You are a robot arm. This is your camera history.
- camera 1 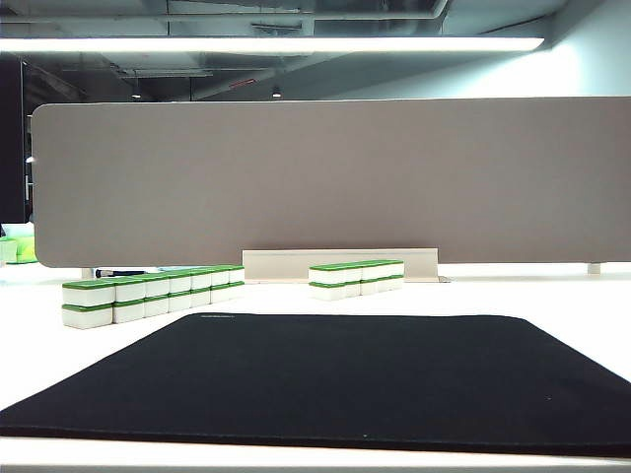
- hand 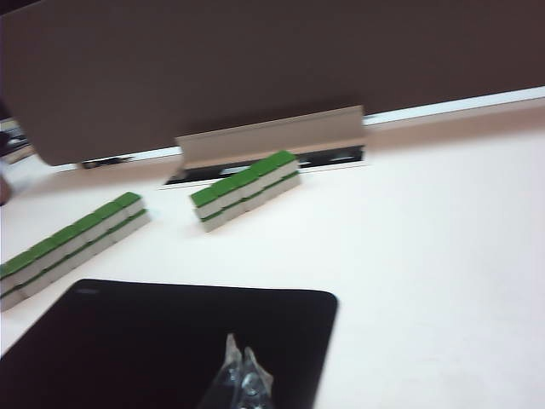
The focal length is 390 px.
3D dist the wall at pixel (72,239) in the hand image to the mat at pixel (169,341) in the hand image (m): 0.258
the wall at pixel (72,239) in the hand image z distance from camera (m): 0.545
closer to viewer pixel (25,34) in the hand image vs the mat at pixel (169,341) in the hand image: mat at pixel (169,341) in the hand image
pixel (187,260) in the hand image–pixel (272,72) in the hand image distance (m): 0.363
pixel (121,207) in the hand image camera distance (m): 0.583
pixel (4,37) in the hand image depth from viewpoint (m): 0.751
